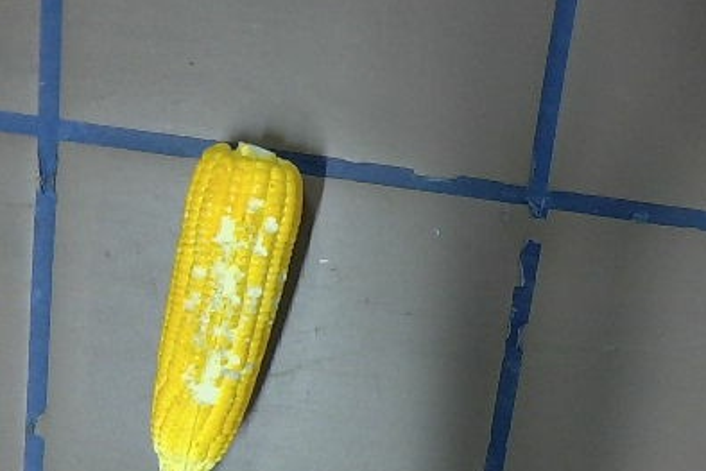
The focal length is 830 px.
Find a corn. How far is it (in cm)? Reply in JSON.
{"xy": [244, 201], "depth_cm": 36.0}
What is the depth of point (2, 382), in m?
0.423
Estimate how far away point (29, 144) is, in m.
0.397
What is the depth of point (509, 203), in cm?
41.0
